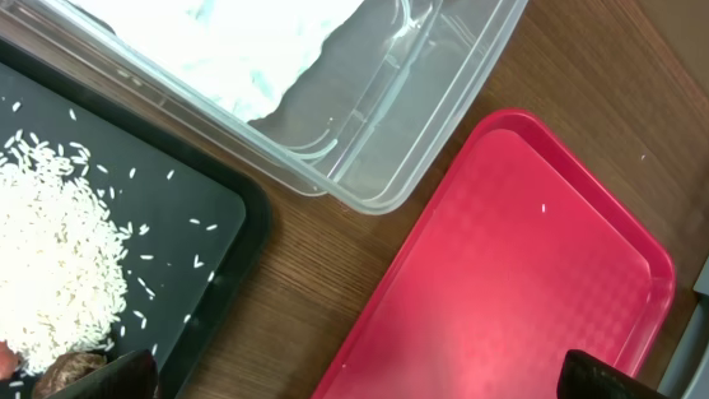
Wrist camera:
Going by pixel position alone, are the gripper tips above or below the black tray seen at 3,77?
Below.
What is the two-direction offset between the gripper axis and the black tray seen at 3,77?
7.4 in to the left, then 1.9 in up.
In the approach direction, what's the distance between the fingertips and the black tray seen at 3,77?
6.2 in.
